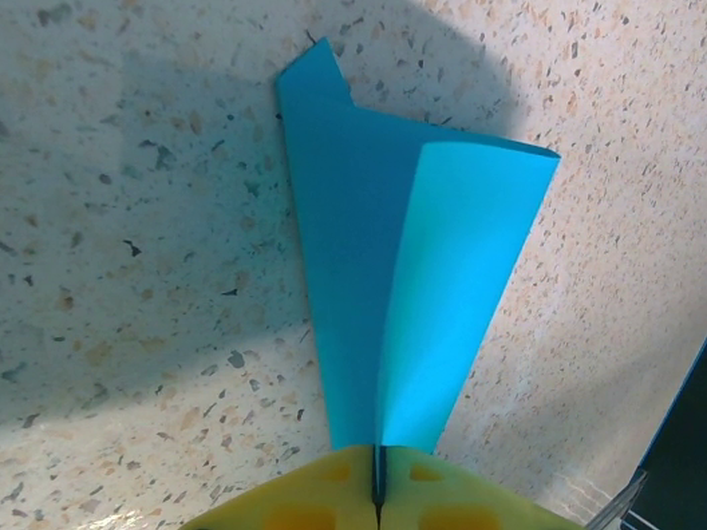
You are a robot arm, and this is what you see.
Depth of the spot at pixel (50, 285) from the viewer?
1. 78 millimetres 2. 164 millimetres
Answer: 1
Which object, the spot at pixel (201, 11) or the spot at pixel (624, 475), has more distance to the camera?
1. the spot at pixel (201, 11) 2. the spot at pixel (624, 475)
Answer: 2
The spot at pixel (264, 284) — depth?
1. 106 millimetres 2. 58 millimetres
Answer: 1
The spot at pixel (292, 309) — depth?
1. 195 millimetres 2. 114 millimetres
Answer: 2
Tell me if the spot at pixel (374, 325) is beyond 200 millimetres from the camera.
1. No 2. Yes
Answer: 1
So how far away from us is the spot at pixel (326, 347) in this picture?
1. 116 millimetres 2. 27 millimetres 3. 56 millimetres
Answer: 1
